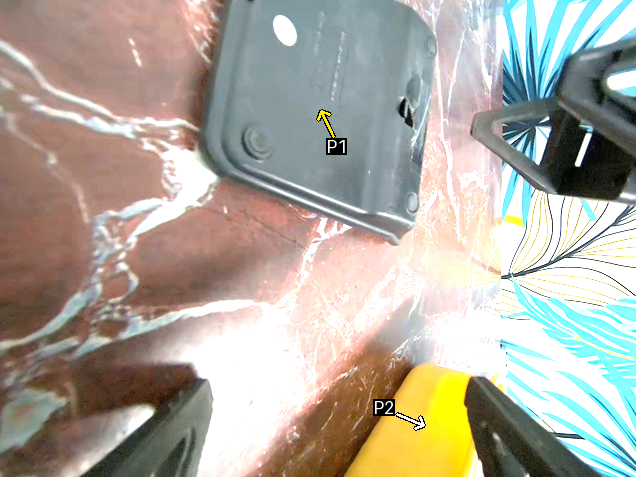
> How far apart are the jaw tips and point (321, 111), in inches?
4 inches
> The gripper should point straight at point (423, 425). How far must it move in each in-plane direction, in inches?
Right 2 inches, then down 4 inches
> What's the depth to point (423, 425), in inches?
7 inches
